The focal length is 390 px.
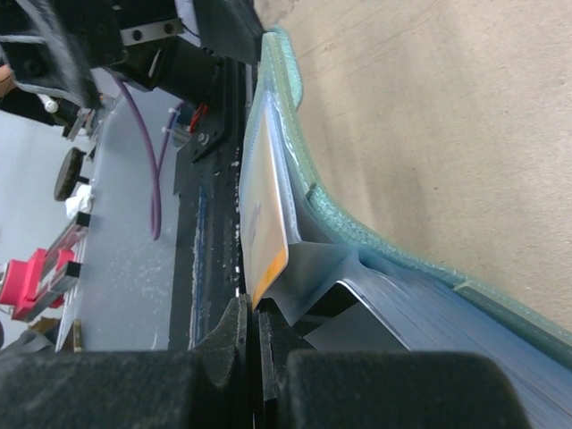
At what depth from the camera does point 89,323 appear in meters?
0.584

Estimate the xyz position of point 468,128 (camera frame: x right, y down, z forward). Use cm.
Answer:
(9.5, -4.5, 20.9)

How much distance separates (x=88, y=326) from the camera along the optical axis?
23.05 inches

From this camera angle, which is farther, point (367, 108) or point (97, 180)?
point (97, 180)

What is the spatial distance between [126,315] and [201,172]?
0.695 ft

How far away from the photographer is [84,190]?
2.637 ft

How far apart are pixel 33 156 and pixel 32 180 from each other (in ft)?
0.587

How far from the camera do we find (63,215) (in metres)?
2.614

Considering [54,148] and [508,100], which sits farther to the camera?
[54,148]

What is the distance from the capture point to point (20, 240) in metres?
2.429

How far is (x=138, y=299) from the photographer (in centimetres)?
46.0

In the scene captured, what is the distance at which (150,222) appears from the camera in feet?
1.652

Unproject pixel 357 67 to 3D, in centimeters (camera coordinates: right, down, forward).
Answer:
(5.2, -10.8, 29.1)

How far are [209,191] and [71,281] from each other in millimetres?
491

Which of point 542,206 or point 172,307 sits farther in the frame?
point 172,307

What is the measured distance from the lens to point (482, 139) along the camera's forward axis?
202 mm

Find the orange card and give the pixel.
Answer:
[266, 223]

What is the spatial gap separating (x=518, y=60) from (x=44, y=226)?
2.932 m
